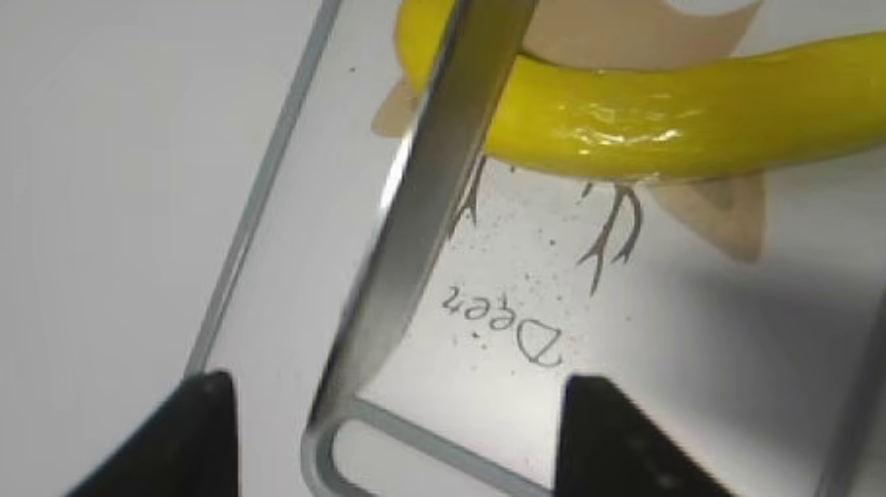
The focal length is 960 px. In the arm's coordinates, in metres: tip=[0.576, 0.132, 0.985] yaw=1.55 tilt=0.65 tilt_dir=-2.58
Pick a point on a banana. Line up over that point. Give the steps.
Banana: pixel (836, 96)
Where the gripper would land: (637, 399)
Offset right in the picture ≈ 0.062 m
Offset up in the picture ≈ 0.086 m
Picture right, in the arm's axes = (cos(yaw), sin(yaw)) = (cos(1.55), sin(1.55)) = (0.021, 1.000)
Picture up, in the arm's axes = (-sin(yaw), cos(yaw)) = (-1.000, 0.021)
Move = offset right × picture right + offset up × picture up = 0.062 × (0.021, 1.000) + 0.086 × (-1.000, 0.021) = (-0.085, 0.064) m
Goal = tip + move = (0.576, 0.132) + (-0.085, 0.064) = (0.491, 0.196) m
Distance to move = √((-0.085)² + 0.064²) = 0.106 m
Lined up already (within 0.02 m)? 0.106 ≥ 0.02, so no
